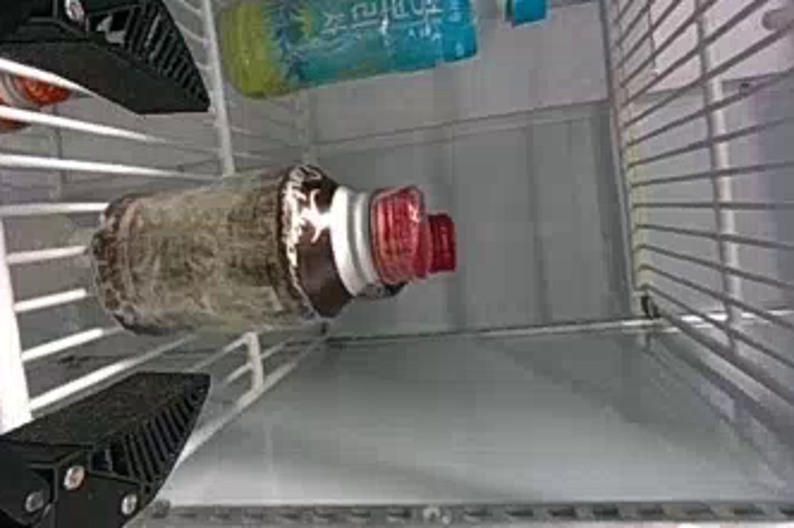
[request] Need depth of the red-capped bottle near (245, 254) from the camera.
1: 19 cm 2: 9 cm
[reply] 1
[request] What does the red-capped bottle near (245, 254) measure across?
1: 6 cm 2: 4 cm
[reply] 1
